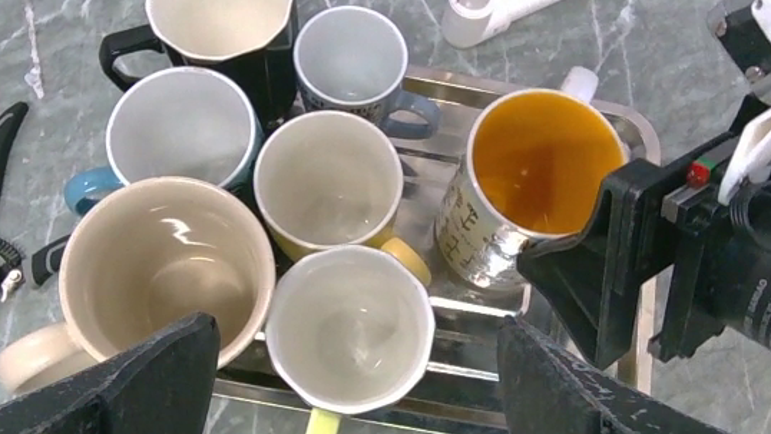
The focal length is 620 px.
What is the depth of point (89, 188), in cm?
34.5
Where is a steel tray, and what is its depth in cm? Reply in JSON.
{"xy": [452, 403], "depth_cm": 40.7}
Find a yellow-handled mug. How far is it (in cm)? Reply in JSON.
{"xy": [350, 312], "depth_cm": 38.7}
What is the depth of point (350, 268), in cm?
32.1
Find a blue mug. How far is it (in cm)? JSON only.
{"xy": [182, 133], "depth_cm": 36.9}
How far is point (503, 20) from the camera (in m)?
0.462
